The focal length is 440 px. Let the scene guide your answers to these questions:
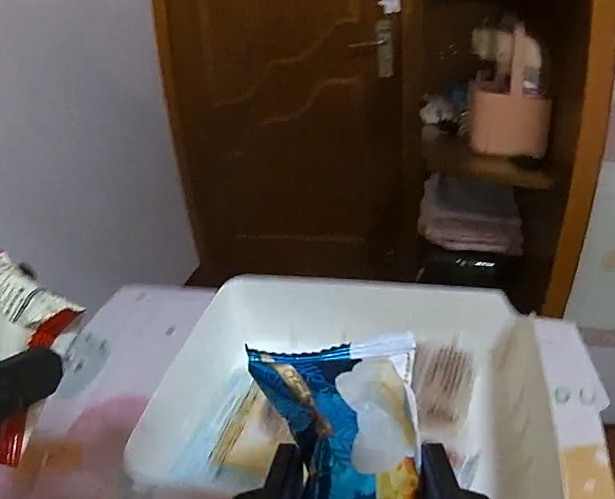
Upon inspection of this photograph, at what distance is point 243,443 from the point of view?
0.34 meters

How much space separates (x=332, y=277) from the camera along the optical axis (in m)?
1.78

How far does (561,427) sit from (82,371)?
0.56 meters

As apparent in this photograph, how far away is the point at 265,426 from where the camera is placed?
1.163 feet

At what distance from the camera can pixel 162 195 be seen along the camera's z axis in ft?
5.24

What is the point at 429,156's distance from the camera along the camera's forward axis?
0.96 metres

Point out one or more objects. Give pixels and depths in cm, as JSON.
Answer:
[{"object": "white bin", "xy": [530, 422], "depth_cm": 30.4}, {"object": "blue foil snack packet", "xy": [337, 494], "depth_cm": 8.8}]

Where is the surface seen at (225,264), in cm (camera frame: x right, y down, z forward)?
(-35.7, 5.6, 188.2)

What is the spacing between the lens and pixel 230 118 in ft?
5.10

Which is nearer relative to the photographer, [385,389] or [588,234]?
[385,389]

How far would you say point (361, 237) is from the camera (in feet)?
5.44

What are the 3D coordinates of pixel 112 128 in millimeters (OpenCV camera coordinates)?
(-630, -417, 1291)

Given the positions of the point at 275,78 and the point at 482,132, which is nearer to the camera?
the point at 482,132

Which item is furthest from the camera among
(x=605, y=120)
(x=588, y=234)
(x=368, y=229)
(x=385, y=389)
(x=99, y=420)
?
(x=368, y=229)

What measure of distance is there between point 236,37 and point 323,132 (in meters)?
0.47

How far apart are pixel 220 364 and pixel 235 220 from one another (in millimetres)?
1364

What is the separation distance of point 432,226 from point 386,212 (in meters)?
0.44

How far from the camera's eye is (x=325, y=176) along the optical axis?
5.173ft
